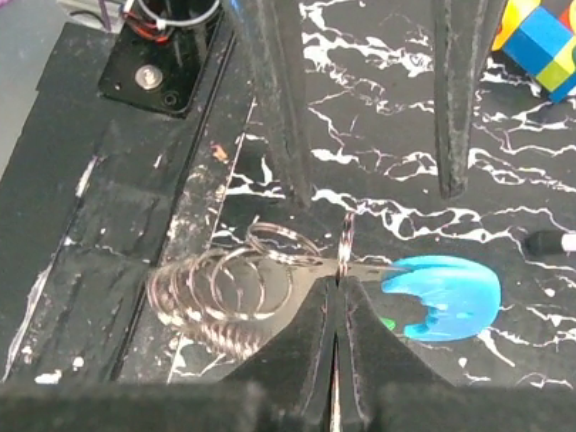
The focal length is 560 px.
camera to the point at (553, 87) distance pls around 44.5 cm
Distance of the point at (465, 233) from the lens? around 42.1 cm
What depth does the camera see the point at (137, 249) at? around 40.7 cm
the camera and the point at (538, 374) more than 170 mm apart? yes
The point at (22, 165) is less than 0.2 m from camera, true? no
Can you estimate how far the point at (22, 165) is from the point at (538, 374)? around 40.2 cm
